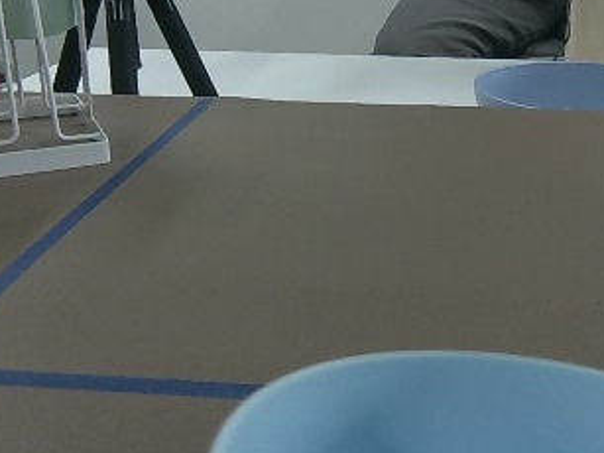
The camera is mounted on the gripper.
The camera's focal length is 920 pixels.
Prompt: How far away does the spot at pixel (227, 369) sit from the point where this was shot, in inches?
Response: ~13.5 in

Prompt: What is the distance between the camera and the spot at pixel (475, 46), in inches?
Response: ~55.2 in

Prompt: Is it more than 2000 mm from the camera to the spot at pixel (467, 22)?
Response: Nope

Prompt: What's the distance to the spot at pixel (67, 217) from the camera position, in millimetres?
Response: ~488 mm

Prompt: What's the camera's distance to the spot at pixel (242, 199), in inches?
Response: ~19.9 in

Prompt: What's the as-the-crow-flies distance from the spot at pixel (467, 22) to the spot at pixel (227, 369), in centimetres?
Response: ~116.2 cm

